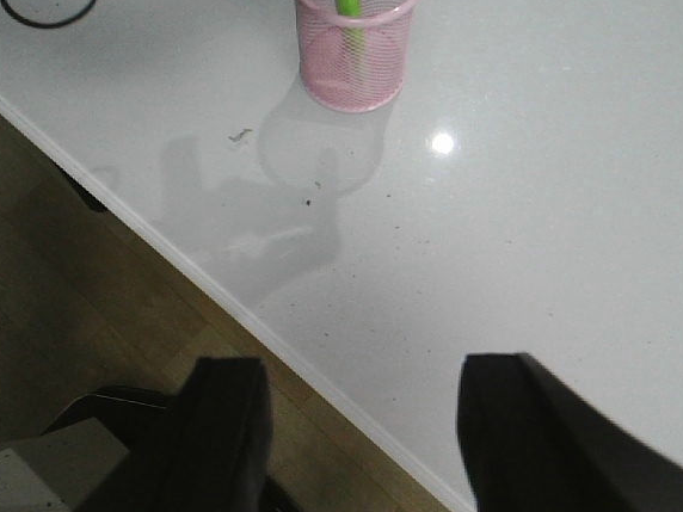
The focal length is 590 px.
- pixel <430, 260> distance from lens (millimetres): 401
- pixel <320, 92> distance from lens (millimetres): 432
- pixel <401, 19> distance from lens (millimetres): 358
